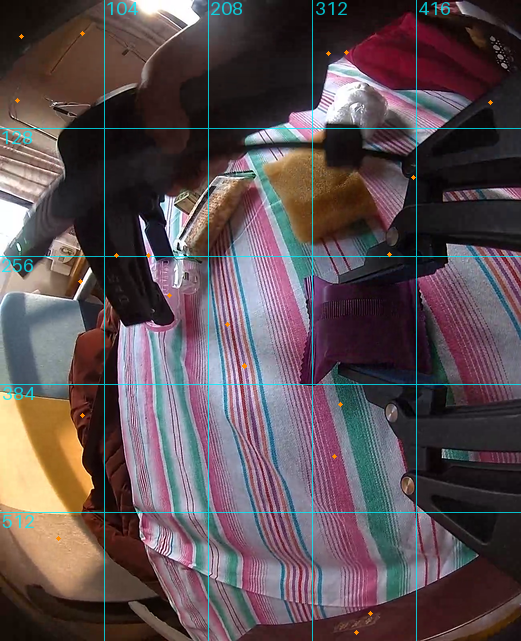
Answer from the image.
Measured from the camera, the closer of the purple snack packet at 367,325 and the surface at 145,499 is the purple snack packet at 367,325.
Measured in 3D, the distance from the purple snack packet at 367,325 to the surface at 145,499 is 11 inches.
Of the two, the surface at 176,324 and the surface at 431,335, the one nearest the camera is the surface at 431,335.
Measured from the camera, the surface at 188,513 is 6 inches away.
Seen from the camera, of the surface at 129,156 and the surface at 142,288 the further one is the surface at 142,288.
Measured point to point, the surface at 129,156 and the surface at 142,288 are 3 inches apart.
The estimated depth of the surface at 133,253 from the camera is 4 inches.
